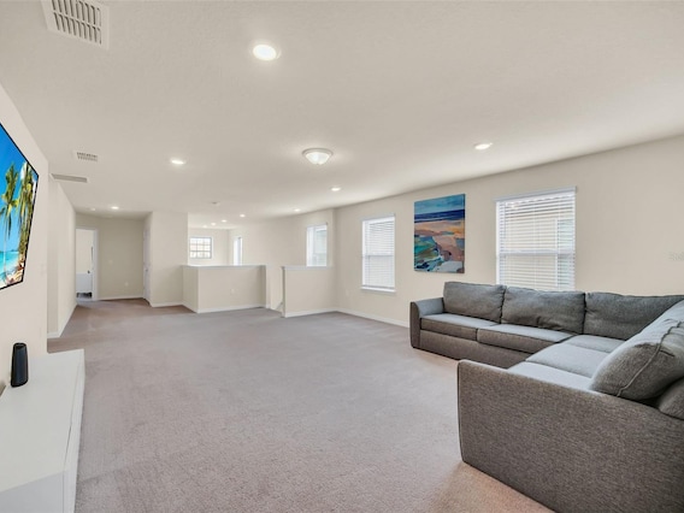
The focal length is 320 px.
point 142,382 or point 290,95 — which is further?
point 142,382

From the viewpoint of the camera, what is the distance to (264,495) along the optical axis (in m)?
1.68

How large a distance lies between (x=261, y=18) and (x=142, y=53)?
2.49ft

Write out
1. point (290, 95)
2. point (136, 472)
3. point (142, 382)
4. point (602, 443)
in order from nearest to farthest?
point (602, 443) → point (136, 472) → point (290, 95) → point (142, 382)

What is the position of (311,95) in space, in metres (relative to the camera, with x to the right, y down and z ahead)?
(-0.22, -1.13, 2.25)

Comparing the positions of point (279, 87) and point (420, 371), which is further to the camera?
point (420, 371)

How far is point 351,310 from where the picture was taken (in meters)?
7.07

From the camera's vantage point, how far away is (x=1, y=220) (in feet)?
4.76

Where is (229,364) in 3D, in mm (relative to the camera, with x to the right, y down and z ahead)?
(-1318, 1253, 3683)

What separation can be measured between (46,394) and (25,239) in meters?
0.98

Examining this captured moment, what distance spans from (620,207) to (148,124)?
4692 millimetres

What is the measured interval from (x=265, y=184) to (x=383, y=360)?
10.1 feet

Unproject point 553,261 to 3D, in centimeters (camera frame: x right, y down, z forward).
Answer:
(255, 7, 404)

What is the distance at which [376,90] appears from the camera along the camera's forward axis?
2.22 m

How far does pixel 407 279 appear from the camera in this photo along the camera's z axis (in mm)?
5773

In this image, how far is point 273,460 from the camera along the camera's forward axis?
1971 millimetres

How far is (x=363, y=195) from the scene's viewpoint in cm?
595

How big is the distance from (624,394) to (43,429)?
8.75 feet

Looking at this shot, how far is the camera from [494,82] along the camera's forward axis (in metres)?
2.16

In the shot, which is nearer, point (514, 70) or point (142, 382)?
point (514, 70)

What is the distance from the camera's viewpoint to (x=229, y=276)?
753 centimetres

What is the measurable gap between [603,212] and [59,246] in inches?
286

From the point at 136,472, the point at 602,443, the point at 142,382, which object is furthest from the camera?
the point at 142,382
